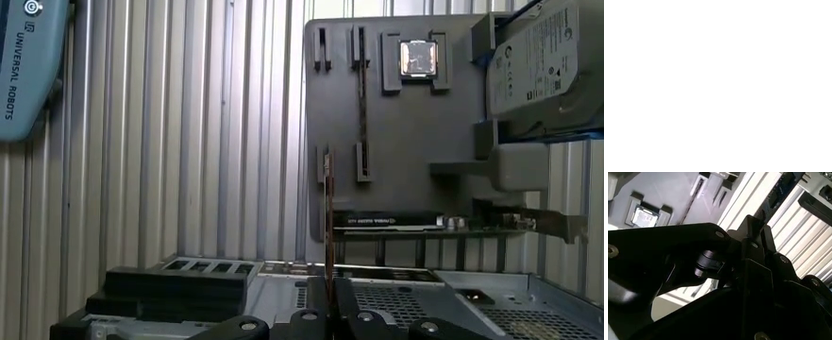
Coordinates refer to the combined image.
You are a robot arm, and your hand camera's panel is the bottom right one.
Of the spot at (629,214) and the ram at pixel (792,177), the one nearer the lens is the ram at pixel (792,177).
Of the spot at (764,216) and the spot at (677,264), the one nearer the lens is the spot at (677,264).
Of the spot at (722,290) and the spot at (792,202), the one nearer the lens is the spot at (722,290).
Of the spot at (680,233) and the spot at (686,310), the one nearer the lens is the spot at (686,310).
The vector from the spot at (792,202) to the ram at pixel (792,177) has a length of 22.7 cm.
